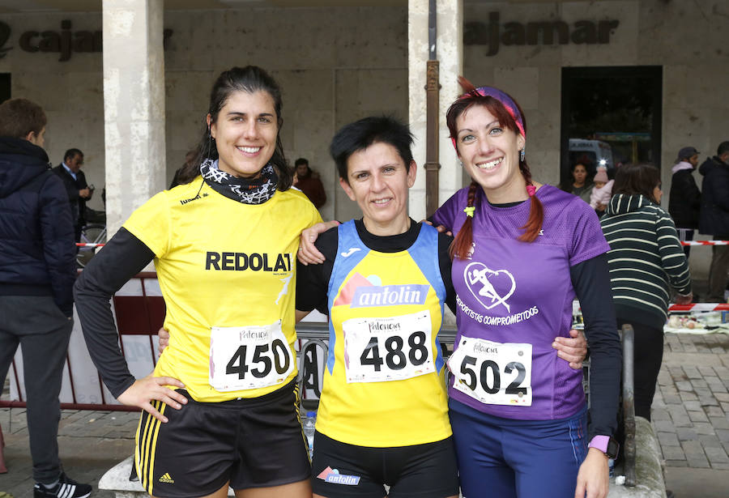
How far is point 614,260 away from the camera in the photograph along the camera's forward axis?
4496 millimetres

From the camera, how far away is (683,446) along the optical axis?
5562 millimetres

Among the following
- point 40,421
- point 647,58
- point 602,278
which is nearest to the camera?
point 602,278

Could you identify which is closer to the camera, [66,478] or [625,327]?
[625,327]

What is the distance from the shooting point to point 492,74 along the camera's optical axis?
1380cm

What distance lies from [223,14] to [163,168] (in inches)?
268

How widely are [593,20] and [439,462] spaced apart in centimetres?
1240

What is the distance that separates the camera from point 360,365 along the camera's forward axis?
251 cm

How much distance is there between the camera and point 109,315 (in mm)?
2629

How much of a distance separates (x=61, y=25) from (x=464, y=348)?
48.2ft

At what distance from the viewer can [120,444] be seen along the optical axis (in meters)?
5.59

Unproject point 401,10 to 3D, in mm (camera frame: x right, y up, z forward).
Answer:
(650, 4212, 14000)

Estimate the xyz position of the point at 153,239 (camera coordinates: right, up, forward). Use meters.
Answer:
(-0.67, 0.03, 2.53)

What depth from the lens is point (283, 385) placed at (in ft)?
8.64

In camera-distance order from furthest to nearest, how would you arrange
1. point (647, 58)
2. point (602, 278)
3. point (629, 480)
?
point (647, 58), point (629, 480), point (602, 278)

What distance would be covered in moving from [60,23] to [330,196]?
6218mm

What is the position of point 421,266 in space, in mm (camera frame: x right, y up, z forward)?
(187, -58, 2605)

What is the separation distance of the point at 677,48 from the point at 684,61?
0.25 meters

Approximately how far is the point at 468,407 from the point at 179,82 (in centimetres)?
1338

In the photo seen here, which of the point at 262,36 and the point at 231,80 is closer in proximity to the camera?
the point at 231,80

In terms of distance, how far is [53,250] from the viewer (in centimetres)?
448

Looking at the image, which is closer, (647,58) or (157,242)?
(157,242)

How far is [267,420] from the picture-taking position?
2.57m
